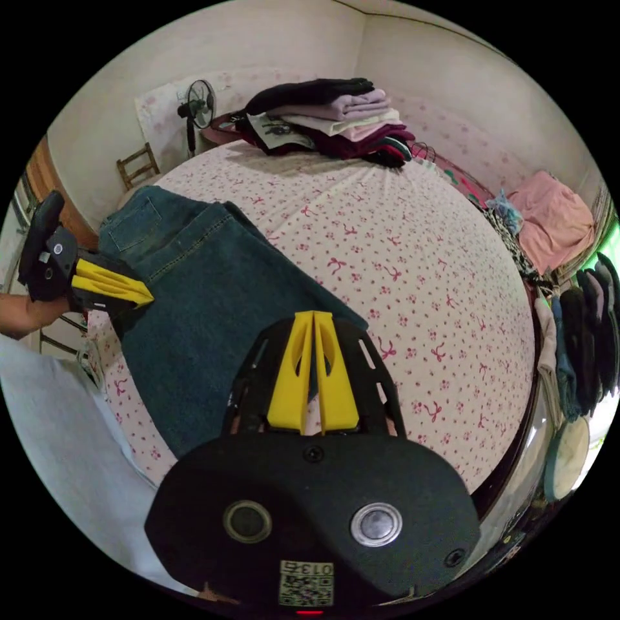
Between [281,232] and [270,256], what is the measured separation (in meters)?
0.082

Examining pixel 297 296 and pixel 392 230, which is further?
pixel 392 230

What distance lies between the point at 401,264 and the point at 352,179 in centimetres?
30.0

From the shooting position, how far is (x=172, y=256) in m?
0.228

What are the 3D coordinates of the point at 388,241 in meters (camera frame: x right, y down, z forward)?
(0.147, -0.139, 0.310)

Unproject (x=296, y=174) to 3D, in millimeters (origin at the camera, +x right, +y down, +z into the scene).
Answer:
(-37, -367, 389)

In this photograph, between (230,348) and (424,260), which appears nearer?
(230,348)

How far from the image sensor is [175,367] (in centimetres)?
17.4

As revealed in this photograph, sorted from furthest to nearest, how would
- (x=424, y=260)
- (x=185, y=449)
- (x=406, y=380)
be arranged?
1. (x=424, y=260)
2. (x=406, y=380)
3. (x=185, y=449)

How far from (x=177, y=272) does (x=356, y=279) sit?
27.0 centimetres

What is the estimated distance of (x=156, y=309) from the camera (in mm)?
197

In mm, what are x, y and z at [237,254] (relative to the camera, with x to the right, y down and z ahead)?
(-105, -86, 237)

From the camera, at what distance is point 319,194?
1.150ft

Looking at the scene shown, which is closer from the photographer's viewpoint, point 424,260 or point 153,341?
point 153,341

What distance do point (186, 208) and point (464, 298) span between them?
58.4 cm

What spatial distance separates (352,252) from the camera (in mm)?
287

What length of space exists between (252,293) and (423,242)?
355mm

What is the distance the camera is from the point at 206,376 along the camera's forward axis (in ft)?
0.589

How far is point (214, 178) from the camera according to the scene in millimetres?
370

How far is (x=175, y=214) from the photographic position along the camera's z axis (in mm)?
276

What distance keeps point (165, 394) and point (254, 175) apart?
502 millimetres

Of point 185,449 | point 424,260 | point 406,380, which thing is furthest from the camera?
point 424,260

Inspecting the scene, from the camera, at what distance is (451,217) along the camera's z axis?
40.3 cm
